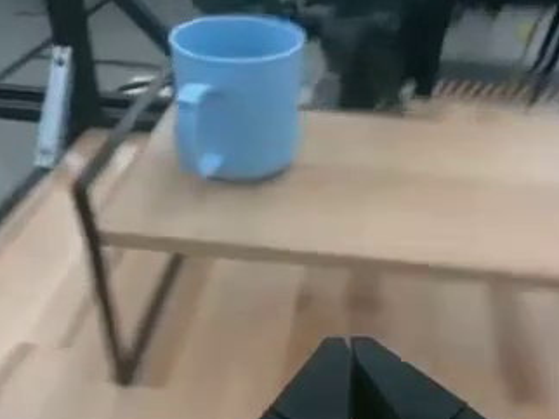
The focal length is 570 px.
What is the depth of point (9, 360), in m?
0.45
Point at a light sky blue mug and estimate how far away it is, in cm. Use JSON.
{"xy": [238, 99], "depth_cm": 33.4}
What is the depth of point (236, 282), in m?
0.53
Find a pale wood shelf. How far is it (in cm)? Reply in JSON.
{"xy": [464, 206], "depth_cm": 37.5}
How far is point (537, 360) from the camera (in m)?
0.47
